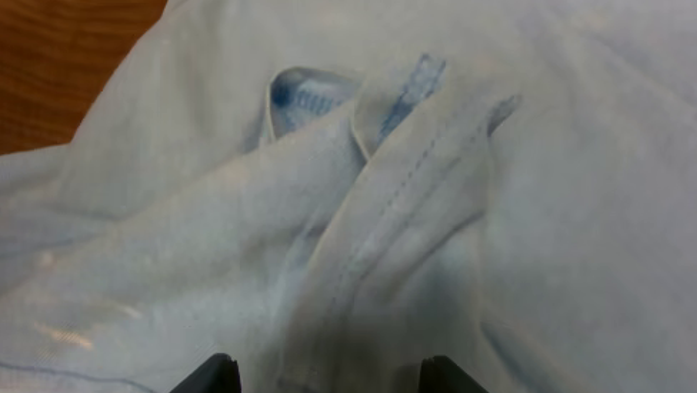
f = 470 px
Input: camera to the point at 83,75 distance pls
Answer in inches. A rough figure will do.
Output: 7 inches.
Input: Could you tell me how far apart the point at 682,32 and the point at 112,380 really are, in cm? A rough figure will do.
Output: 20 centimeters.
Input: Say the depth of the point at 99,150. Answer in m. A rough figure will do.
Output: 0.15 meters.
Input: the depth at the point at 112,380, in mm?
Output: 126 millimeters.
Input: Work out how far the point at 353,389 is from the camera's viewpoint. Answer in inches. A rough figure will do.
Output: 4 inches.
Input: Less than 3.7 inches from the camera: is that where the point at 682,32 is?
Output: No.
